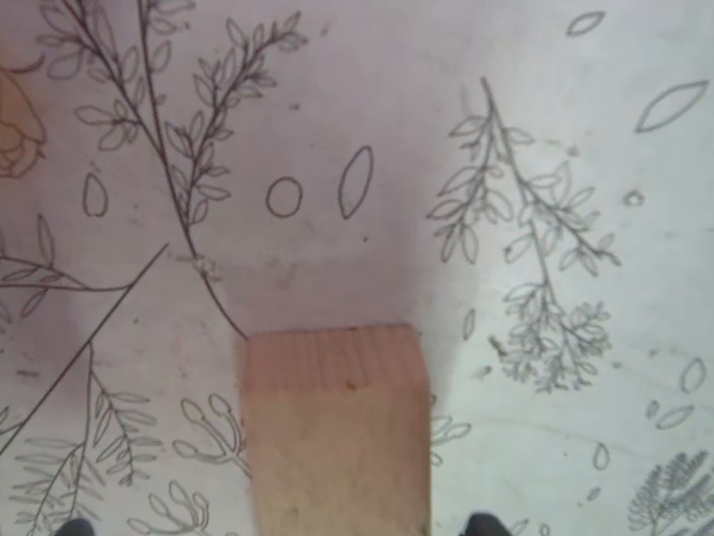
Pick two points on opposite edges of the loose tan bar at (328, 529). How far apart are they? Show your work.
True size ~ 2.9 cm
Opposite edges: (258, 531), (431, 528)
Size in pixels = sqrt((431 - 258)**2 + (531 - 528)**2) = 173 px
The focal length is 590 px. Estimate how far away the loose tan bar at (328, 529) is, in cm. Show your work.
Distance from the camera = focal length * true size / size in pixels = 590 * 2.9 / 173 = 9.9 cm
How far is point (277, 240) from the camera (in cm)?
9.9
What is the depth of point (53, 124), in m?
0.092
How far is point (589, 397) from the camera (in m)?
0.109
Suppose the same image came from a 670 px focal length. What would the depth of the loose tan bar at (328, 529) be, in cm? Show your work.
Distance from the camera = focal length * true size / size in pixels = 670 * 2.9 / 173 = 11.2 cm
